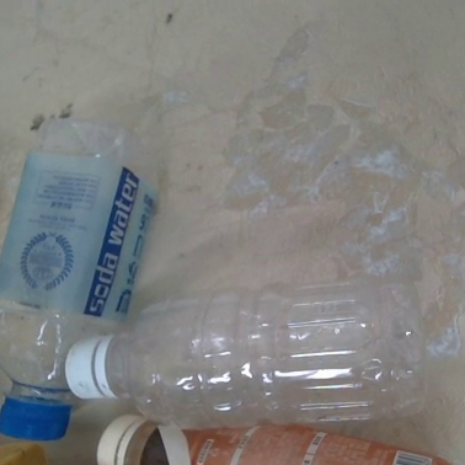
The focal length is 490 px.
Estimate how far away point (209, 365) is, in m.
0.199
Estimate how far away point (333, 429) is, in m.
0.222
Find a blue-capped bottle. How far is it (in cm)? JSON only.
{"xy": [62, 289], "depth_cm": 22.8}
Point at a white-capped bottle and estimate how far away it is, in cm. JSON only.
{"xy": [319, 353], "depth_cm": 19.0}
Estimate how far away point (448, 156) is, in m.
0.254
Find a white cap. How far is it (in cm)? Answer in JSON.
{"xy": [86, 369], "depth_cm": 22.5}
